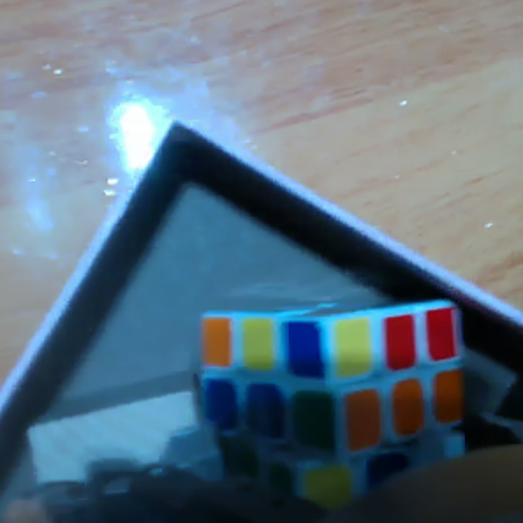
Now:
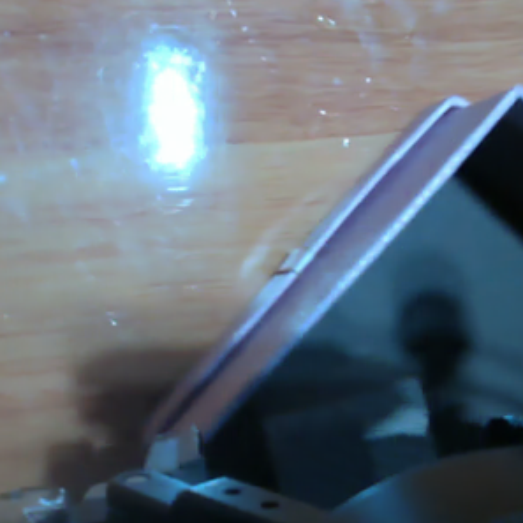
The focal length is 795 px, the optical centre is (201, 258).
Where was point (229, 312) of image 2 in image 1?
hidden
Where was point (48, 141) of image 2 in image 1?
out of view
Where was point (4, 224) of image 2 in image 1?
out of view
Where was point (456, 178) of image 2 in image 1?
[221, 199]
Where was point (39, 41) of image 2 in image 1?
out of view
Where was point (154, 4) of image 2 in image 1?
out of view
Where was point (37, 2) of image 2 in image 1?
out of view
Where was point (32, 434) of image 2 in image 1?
out of view
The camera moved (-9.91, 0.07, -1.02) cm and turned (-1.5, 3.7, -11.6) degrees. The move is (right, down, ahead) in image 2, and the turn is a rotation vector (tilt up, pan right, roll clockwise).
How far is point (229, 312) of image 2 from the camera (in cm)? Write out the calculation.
In image 1: hidden, so can't triangulate
Depth by eye ≈ 29.0 cm
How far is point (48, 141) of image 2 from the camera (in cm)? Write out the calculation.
In image 1: out of view, so can't triangulate
Depth by eye ≈ 28.2 cm
